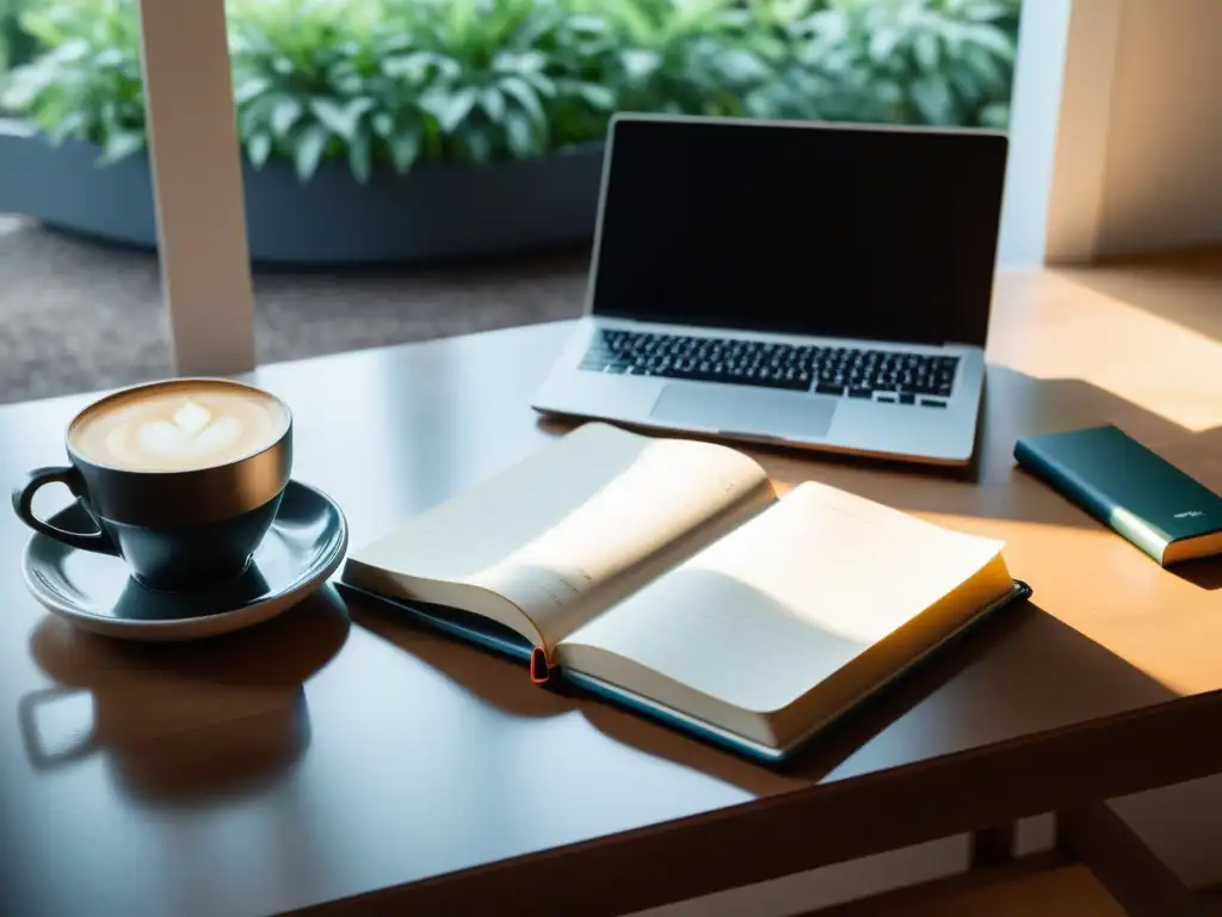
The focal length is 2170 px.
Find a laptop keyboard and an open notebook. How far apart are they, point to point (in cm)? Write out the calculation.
Laptop keyboard: at (778, 365), depth ≈ 143.5 cm
Open notebook: at (690, 584), depth ≈ 112.9 cm
Offset in the image plane ≈ 14.5 cm
Depth offset = 143.5 - 112.9 = 30.6 cm
Distance = sqrt(offset in the image plane^2 + depth offset^2) = sqrt(14.5^2 + 30.6^2) = 33.9 cm
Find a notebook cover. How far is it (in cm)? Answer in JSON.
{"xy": [640, 702], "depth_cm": 106.3}
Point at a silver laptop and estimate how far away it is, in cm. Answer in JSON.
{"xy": [791, 284], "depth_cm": 148.5}
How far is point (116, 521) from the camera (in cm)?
110.7
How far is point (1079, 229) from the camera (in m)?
1.76
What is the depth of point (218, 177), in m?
1.47
